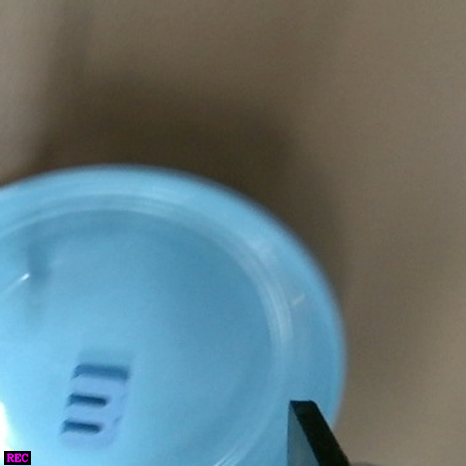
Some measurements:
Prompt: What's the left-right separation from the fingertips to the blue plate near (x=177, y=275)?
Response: Right 0.014 m.

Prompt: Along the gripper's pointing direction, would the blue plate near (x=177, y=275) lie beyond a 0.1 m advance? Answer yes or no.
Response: No.

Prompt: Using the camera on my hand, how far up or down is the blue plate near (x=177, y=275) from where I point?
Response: Up 0.031 m.

